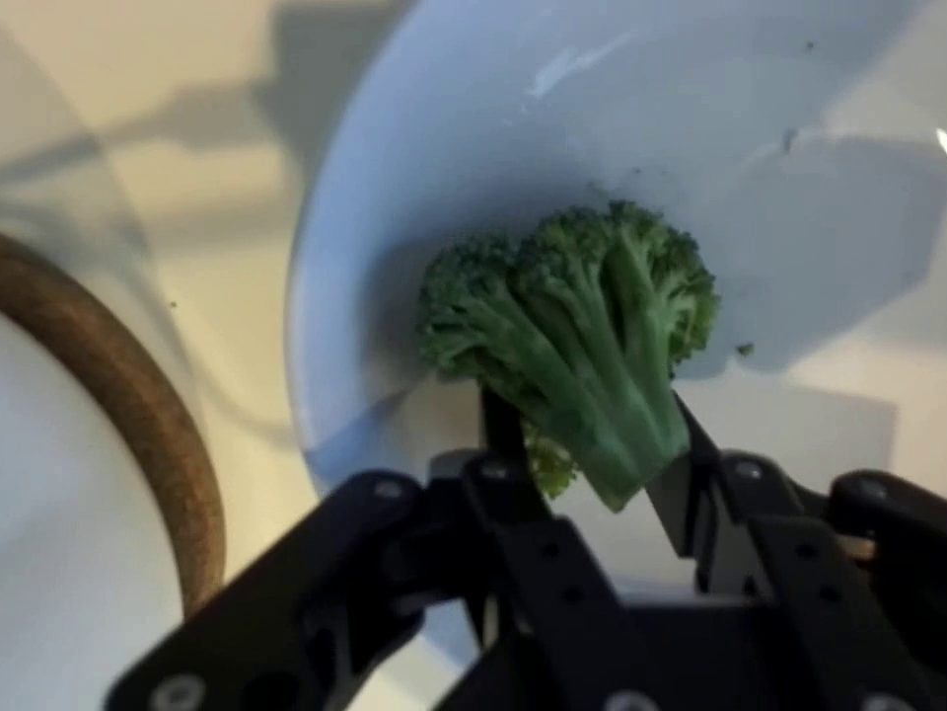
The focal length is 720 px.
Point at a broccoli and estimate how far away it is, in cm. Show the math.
Position in the image: (564, 316)
Endpoints: (498, 234), (688, 443)
Size in the image = sqrt((688 - 498)**2 + (443 - 234)**2) = 282 px
True size ~ 5.9 cm
Depth = focal length * true size / size in the image = 720 * 5.9 / 282 = 15.1 cm
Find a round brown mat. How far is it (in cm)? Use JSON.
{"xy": [125, 395], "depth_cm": 18.0}
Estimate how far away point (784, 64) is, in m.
0.152
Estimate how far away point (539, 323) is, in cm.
14.9
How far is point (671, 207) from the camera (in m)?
0.166
